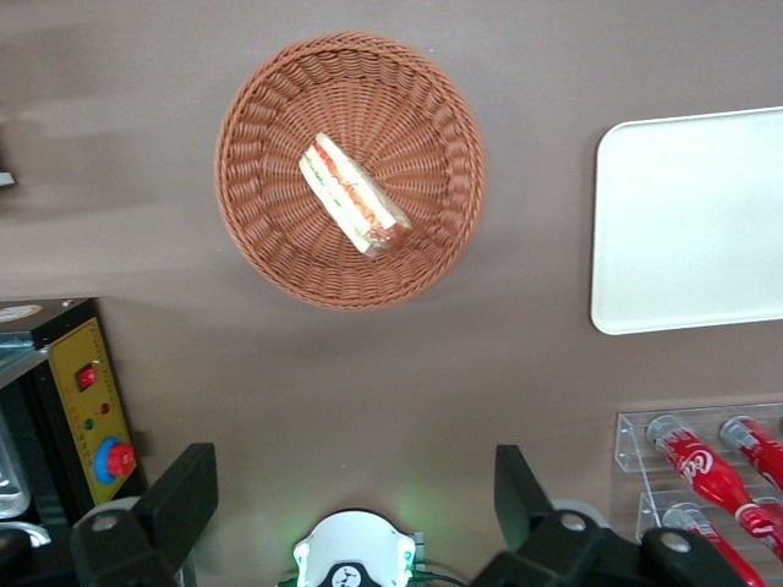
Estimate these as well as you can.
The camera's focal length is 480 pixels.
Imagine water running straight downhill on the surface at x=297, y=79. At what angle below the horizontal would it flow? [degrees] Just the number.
62
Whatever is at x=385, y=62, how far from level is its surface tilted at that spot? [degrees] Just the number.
66
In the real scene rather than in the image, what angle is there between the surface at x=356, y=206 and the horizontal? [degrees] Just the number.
41
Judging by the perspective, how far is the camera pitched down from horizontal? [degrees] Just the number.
72
